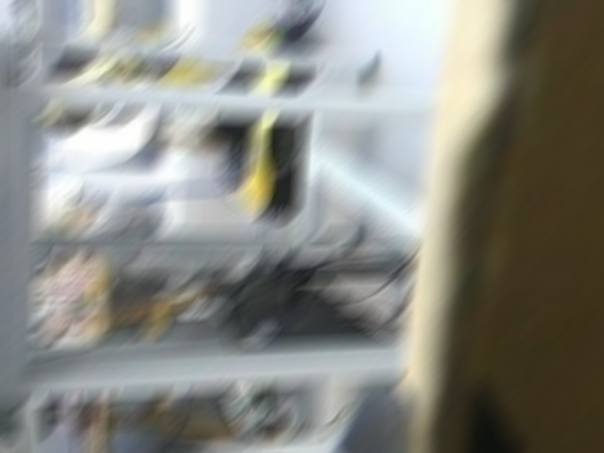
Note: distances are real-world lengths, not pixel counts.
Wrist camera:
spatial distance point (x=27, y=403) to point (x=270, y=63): 4.5 feet.
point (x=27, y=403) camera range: 7.4 feet.
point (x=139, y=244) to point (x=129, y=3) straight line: 8.4 feet.
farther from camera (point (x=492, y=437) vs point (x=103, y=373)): Point (x=103, y=373).
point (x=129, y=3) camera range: 17.3 feet.
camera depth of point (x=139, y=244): 10.1 feet.
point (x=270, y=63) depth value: 10.4 feet.
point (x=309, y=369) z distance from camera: 7.4 feet.
